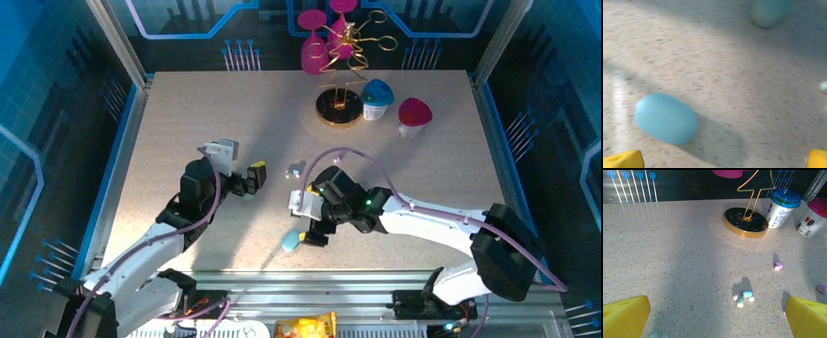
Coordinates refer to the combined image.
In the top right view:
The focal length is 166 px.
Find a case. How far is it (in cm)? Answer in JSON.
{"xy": [666, 117], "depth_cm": 14.6}
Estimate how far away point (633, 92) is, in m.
0.177
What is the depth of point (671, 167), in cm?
16.7
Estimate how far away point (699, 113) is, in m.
0.184
